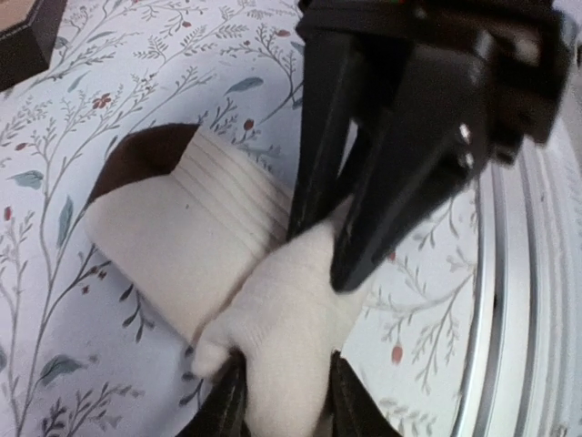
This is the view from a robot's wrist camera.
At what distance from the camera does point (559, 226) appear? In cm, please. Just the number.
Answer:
15.8
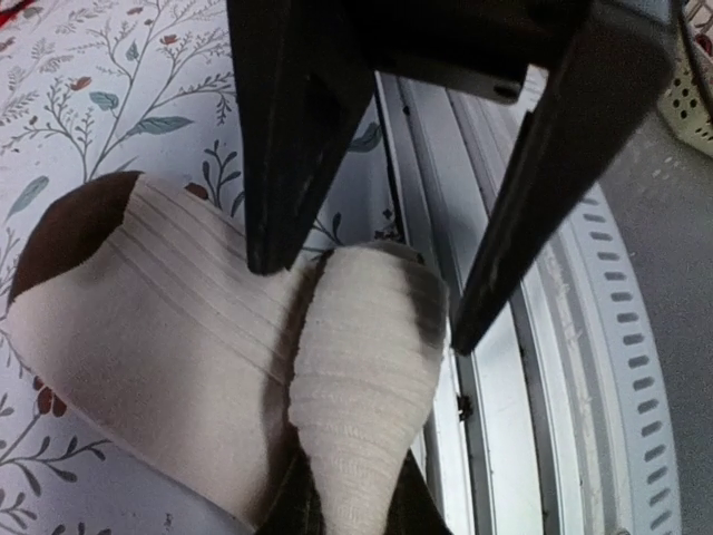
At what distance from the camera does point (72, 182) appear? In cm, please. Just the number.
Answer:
12.4
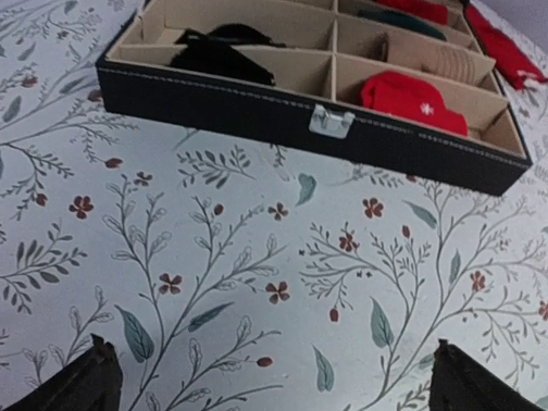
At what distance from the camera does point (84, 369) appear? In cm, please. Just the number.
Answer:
7.8
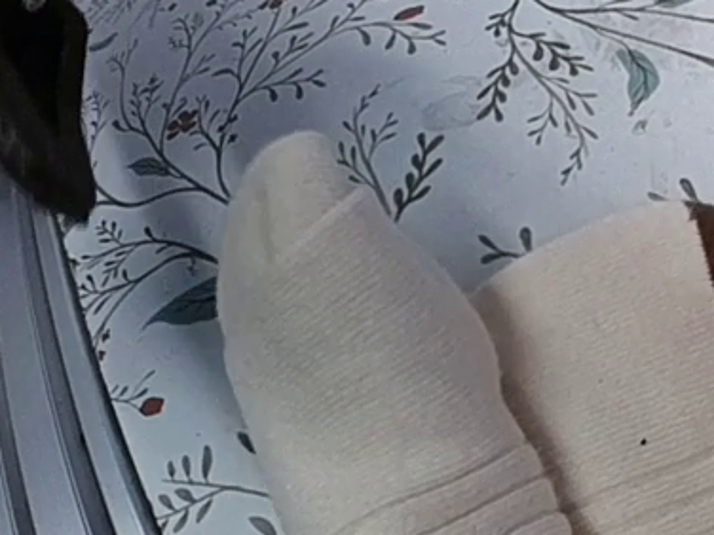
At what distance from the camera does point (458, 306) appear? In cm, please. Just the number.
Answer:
9.2
